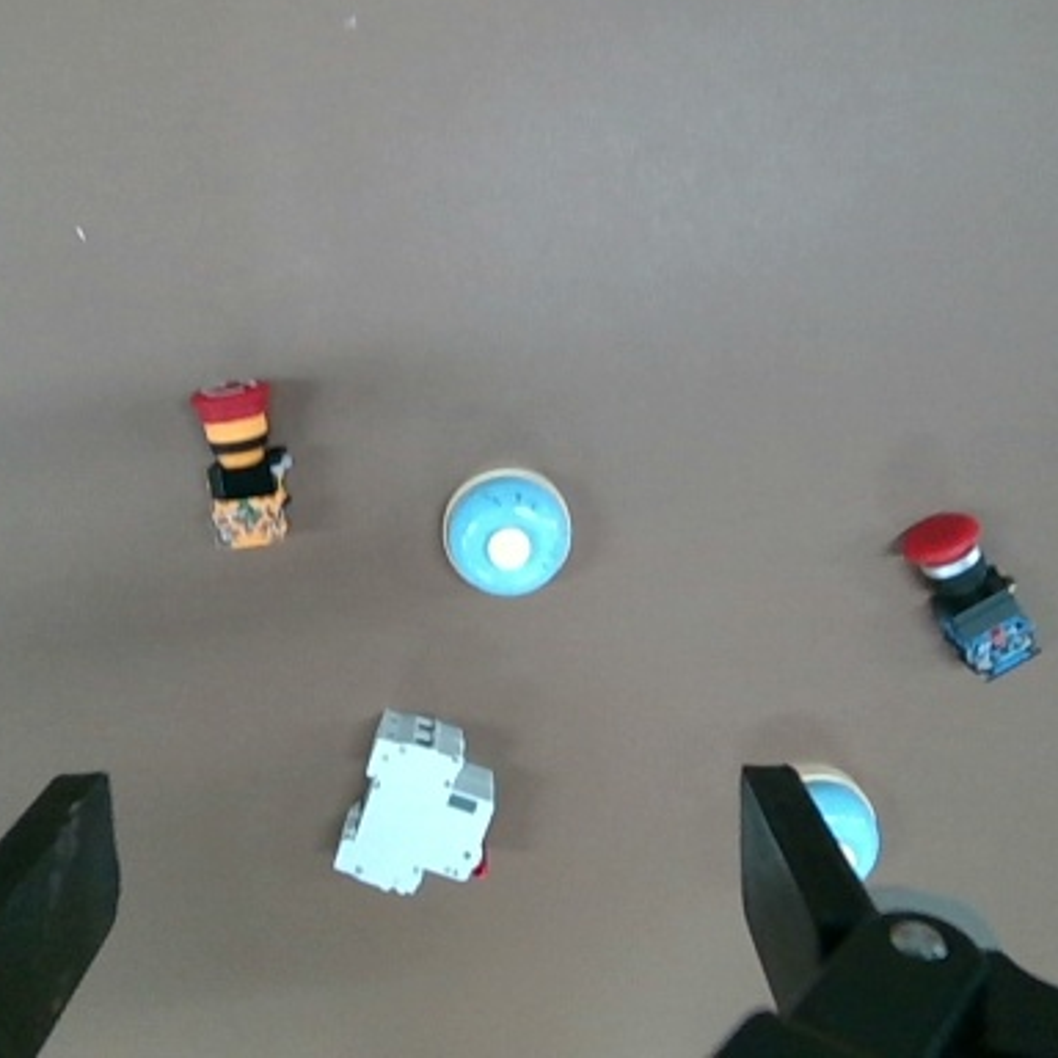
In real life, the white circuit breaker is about 8.4 centimeters long.
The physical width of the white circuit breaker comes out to 6.0 centimeters.
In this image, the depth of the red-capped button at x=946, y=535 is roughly 52.2 centimeters.
